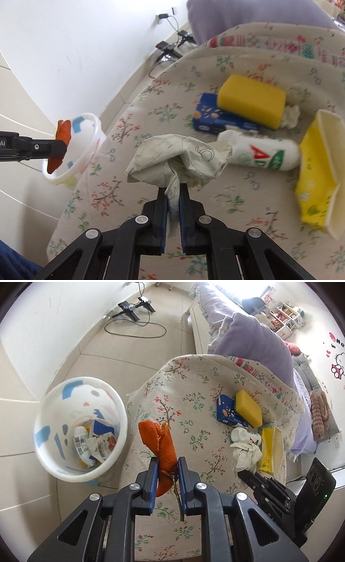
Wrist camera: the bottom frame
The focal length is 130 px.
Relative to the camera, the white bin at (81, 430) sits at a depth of 305 millimeters.
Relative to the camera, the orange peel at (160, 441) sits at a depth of 116 millimeters.
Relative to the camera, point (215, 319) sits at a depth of 411 millimeters.
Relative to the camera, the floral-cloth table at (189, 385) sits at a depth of 279 millimeters.
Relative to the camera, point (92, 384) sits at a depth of 219 millimeters.
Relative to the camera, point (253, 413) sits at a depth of 269 millimeters.
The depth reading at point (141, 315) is 818 millimeters.
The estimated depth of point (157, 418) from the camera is 226 millimeters.
